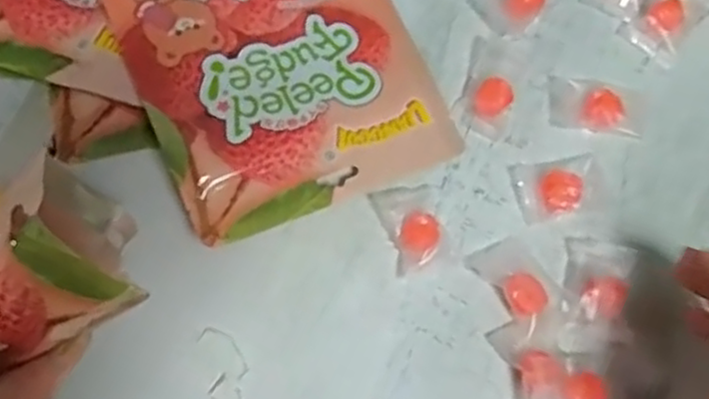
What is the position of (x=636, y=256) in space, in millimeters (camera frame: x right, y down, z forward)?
(150, 31, 382)

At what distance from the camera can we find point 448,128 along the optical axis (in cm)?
40.7

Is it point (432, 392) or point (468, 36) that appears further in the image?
point (468, 36)

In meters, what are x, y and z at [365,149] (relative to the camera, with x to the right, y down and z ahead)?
(0.006, -0.028, 0.393)

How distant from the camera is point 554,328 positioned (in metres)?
0.372

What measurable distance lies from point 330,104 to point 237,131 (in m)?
0.054

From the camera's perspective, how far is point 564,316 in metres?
0.372

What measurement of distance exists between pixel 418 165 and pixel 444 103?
1.62 inches

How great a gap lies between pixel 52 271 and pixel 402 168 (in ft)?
0.636

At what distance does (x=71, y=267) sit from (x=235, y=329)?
0.114 meters

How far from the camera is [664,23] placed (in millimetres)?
421

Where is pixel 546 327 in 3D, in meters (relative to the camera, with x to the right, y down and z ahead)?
(0.100, 0.067, 0.373)

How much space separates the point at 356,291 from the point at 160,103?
144 millimetres

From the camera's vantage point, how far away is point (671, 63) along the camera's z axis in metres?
0.423

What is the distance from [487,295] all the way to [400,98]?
0.392 ft

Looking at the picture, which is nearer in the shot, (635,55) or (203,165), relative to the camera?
(203,165)

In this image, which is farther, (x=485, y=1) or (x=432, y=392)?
(x=485, y=1)

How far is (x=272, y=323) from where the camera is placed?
1.224ft

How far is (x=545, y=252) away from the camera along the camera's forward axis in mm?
388

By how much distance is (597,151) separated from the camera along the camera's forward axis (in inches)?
16.02

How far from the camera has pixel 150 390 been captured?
0.365m
